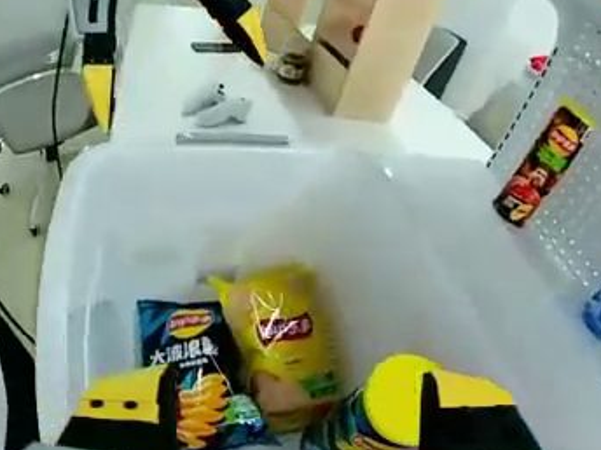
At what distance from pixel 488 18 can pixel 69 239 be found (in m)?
3.190

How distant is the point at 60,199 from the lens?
0.230 m

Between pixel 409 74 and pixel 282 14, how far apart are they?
601 mm

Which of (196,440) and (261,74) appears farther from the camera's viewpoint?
(261,74)

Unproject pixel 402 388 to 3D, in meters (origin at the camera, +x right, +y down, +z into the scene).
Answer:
(0.069, 0.113, 0.230)

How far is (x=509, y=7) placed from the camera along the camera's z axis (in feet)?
7.135

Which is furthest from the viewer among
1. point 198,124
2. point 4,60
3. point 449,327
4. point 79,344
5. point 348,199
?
point 4,60

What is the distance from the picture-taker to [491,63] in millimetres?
2448

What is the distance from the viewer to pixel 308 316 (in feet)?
1.330

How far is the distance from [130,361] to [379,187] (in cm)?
33.7

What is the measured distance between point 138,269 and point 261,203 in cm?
16.0

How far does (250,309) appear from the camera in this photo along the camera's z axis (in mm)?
391

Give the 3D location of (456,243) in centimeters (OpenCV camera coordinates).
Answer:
(20.2, 2.6, 44.8)

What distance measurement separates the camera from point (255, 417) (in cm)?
32.4

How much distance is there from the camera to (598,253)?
1.462ft

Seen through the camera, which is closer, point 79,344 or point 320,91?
point 79,344

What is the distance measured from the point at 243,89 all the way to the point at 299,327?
2.399ft

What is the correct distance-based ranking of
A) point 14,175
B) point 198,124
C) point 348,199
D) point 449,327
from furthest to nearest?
1. point 14,175
2. point 198,124
3. point 348,199
4. point 449,327

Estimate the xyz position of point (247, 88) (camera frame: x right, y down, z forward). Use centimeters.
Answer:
(-14.6, -37.0, 94.5)

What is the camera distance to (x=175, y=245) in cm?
38.5

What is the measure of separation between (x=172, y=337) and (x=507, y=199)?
1.642 ft

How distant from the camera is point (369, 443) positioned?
0.758 ft
